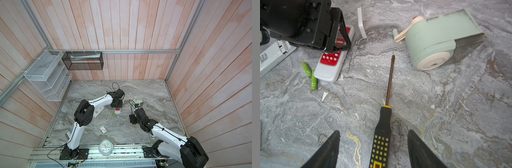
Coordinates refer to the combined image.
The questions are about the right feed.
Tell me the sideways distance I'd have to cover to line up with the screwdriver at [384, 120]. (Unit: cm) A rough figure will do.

right 2 cm

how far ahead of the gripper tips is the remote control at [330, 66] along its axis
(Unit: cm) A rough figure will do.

13 cm

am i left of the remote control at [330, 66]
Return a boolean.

false

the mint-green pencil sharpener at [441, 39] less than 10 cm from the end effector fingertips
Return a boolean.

false

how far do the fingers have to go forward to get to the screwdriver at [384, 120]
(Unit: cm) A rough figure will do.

5 cm

